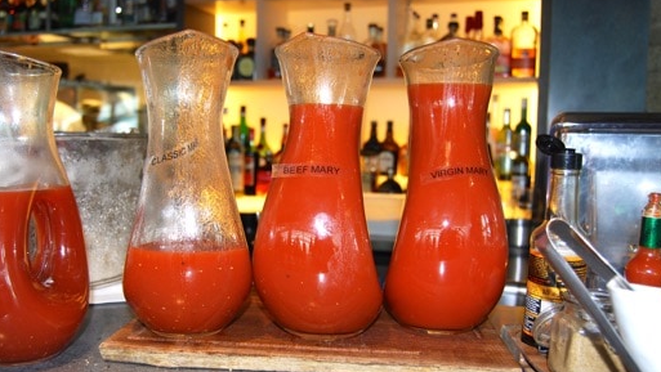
how wide the condiment bottle at (563, 210) is? -> 2.2 inches.
What size is the wooden tray at (327, 355) along its longest edge? -> 15.6 inches.
What's the camera's distance to the small glass jar? -> 31.1 inches.
In the actual world, the bloody mary carafe at (7, 219) is how far from the hot sauce bottle at (651, 246)? -> 24.1 inches.
The wooden tray at (327, 355) to the condiment bottle at (563, 210), how far? -> 10.7 inches.
Estimate the distance from the camera to the hot sauce bottle at (651, 246). -> 34.9 inches.
